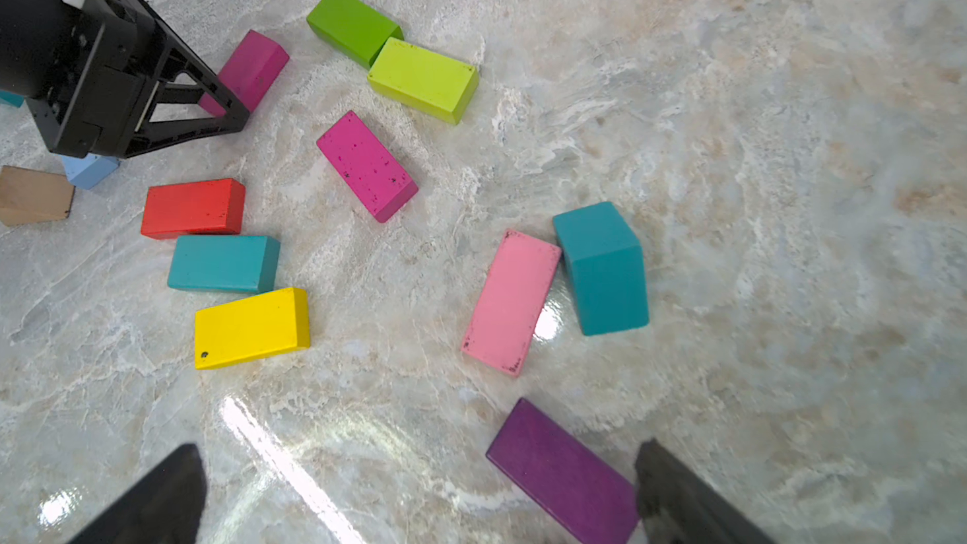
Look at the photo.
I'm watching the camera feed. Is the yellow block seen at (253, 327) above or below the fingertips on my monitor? In the picture, the yellow block seen at (253, 327) is above the fingertips.
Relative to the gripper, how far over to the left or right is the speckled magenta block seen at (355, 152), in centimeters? Maybe 4.3 centimeters left.
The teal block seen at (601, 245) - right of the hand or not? Yes.
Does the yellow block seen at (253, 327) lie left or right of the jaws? Looks like left.
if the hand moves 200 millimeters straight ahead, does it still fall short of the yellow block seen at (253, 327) No.
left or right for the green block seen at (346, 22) Left, as far as I can tell.
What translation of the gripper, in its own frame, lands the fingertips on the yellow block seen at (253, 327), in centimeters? The gripper should go 9.3 centimeters left, 6.8 centimeters down and 12.2 centimeters forward.
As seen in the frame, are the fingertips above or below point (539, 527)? The fingertips appear above point (539, 527) in the frame.
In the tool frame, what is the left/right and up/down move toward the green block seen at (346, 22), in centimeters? Aligning the claw with the green block seen at (346, 22) in the tool frame takes 5.4 centimeters left and 6.3 centimeters up.
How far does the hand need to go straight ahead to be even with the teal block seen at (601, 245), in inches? About 4.3 inches along the axis.
